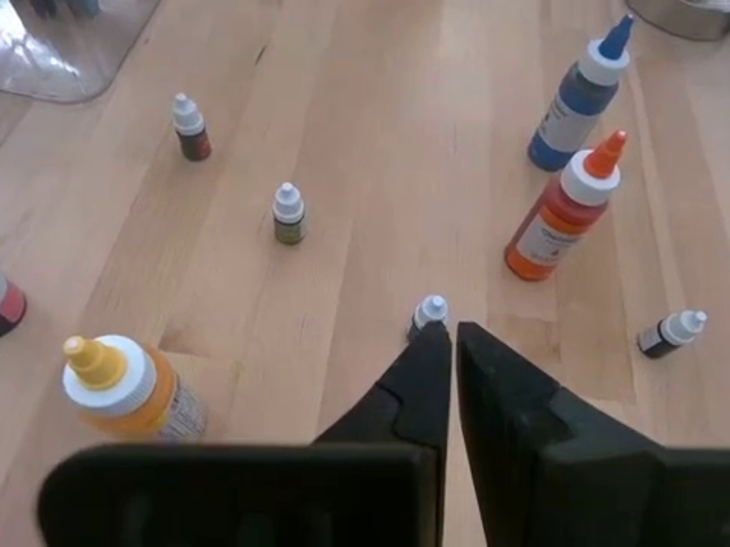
> If the aim is to nudge the tiny white-capped bottle near x=434, y=306 so it ends up further from the small white-capped bottle near x=288, y=202, should the gripper contact the tiny white-capped bottle near x=434, y=306 on its left or right side from the camera's perspective? Format: JSON
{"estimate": "left"}
> If the small white-capped bottle near x=288, y=202 slid a bit leftward in the camera's view, would the room between it and the gripper become smaller or larger? Format: JSON
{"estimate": "larger"}
> To pass between the tiny white-capped bottle near x=434, y=306 and the tiny dark food coloring bottle near x=677, y=328 without going around either, which side of the tiny dark food coloring bottle near x=677, y=328 should the fingers skim past, right or left? Format: JSON
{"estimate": "left"}
> Where should a robot be, right or left of the tiny dark food coloring bottle near x=677, y=328, to push it away from the side edge of the picture it's nearest? Format: JSON
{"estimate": "right"}
